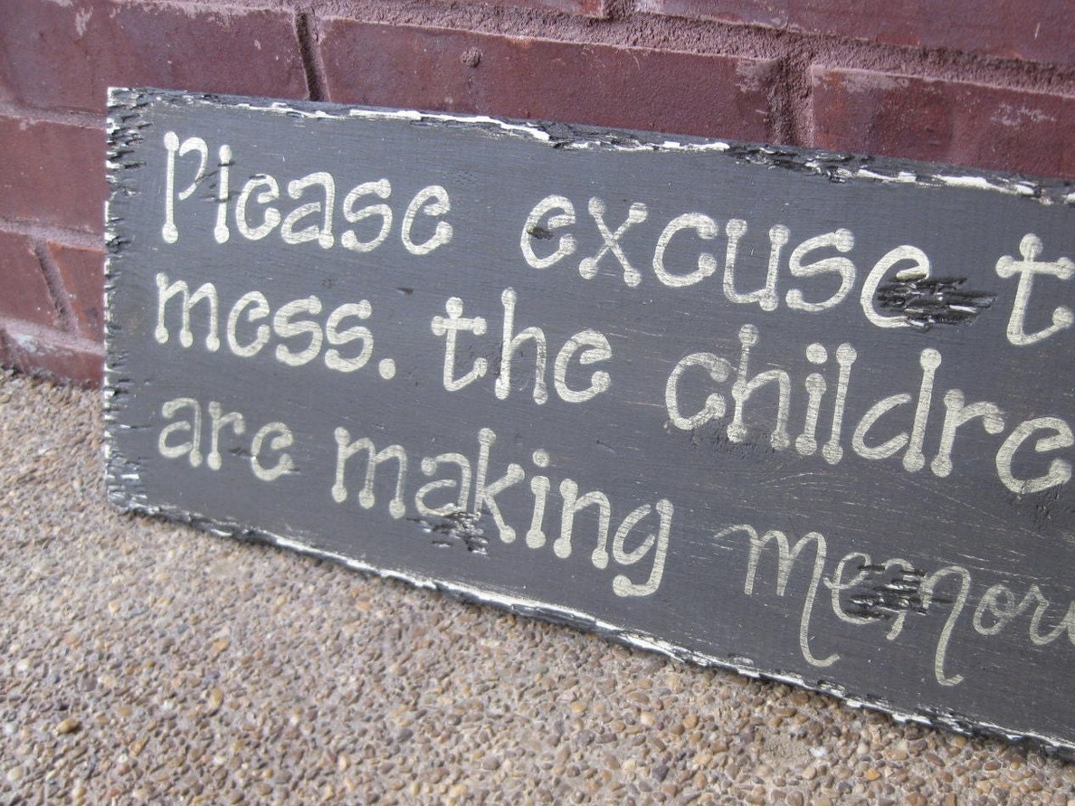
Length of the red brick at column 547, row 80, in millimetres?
~210 millimetres.
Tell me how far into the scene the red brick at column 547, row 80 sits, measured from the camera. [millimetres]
~732 millimetres.
